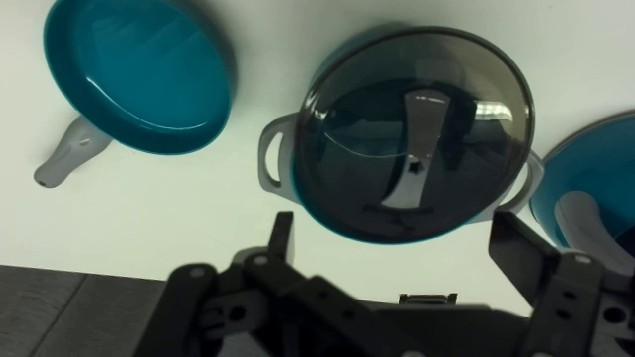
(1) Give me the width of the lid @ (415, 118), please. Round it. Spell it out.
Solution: eleven centimetres
